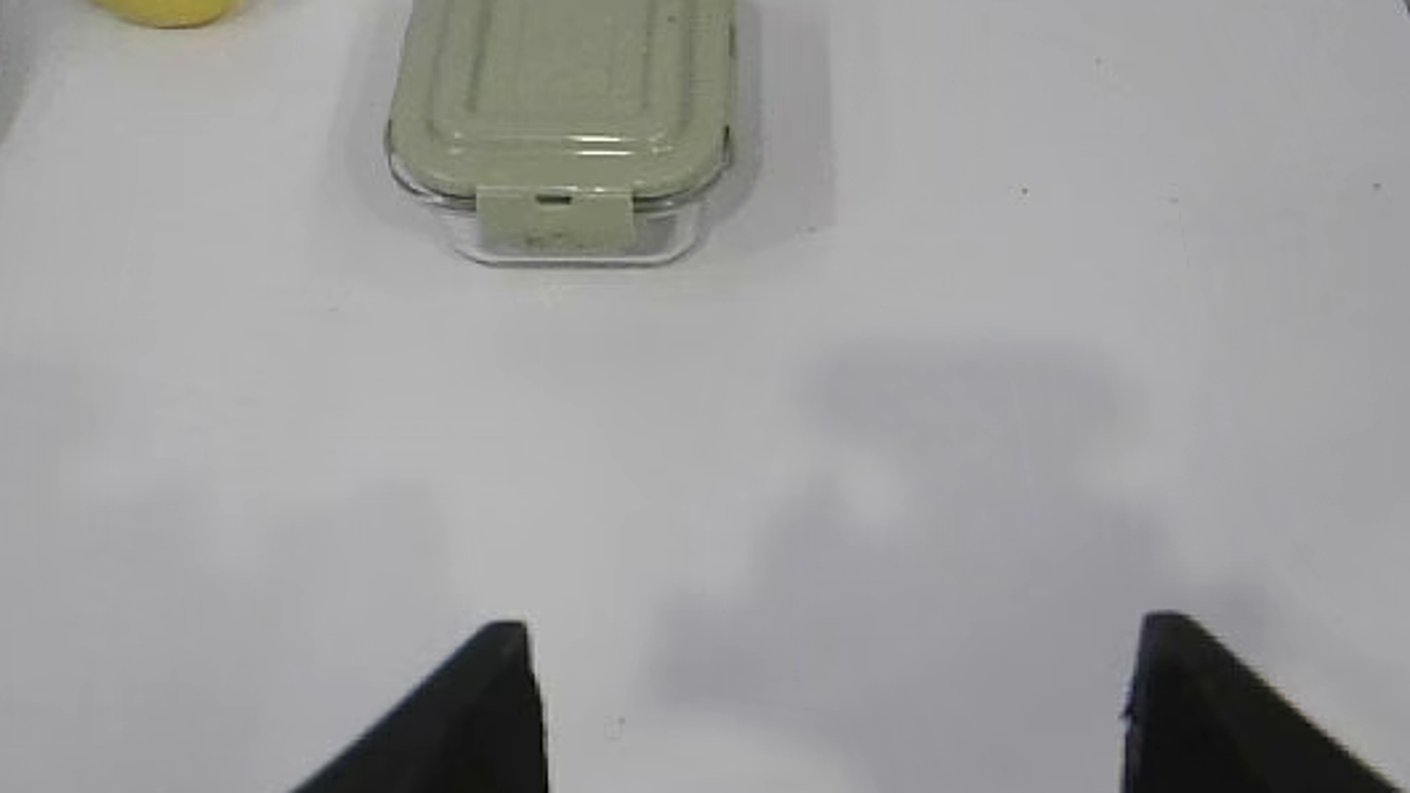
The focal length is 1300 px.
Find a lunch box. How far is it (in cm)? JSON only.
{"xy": [560, 81], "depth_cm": 41.5}
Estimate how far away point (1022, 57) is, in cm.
52.5
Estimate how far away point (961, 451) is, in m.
0.42
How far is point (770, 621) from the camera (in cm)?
38.0
